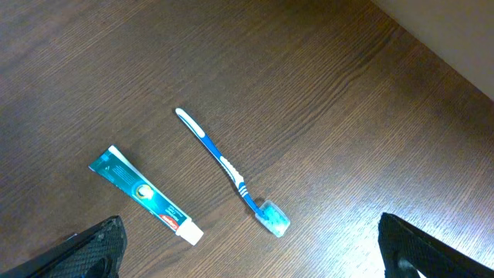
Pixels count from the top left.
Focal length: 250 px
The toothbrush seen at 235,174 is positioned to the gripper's left.
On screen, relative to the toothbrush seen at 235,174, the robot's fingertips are lower.
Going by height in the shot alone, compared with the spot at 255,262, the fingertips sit higher.
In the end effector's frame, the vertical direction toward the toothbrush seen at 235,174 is down.
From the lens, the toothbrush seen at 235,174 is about 28.4 centimeters away.
